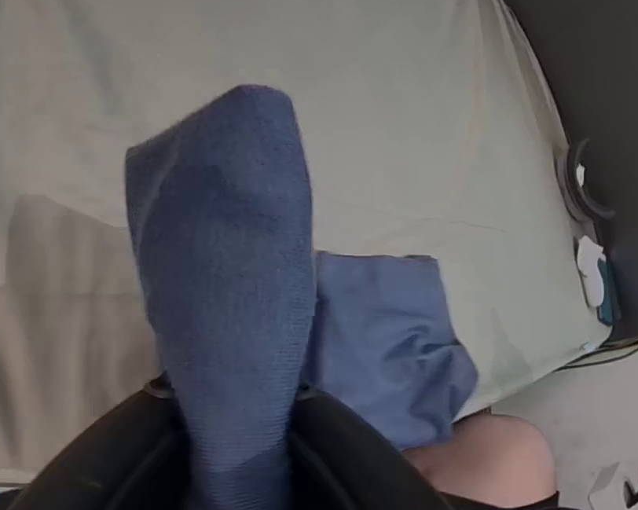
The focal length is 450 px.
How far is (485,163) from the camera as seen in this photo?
0.62 m

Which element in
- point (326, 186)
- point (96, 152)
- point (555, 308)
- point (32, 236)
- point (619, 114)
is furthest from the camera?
point (619, 114)

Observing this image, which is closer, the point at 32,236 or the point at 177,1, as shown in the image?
the point at 32,236

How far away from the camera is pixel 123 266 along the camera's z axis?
260 mm

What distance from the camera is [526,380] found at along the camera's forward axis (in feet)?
1.86

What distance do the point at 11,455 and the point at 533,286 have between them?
65.4 cm

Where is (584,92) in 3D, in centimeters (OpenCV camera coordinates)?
(63.8, -33.9, 89.9)

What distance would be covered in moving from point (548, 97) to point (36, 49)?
1.08 meters

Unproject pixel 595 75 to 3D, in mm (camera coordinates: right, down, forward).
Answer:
(662, -371, 873)

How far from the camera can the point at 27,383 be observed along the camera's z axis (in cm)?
21.0

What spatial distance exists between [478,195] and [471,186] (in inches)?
0.69

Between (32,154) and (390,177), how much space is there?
34.2 cm

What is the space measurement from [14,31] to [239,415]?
29.9cm

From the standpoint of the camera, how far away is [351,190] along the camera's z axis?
41.5 cm

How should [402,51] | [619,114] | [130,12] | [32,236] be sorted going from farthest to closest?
1. [619,114]
2. [402,51]
3. [130,12]
4. [32,236]

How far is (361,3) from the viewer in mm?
532

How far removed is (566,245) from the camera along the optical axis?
77.3 cm

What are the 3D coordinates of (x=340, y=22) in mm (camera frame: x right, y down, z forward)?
(34, -272, 484)

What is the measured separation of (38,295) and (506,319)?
52.5 cm

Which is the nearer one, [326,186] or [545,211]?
[326,186]

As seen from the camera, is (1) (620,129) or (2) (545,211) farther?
(1) (620,129)

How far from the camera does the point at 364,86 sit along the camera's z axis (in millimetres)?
474

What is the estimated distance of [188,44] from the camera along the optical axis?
32.7 cm
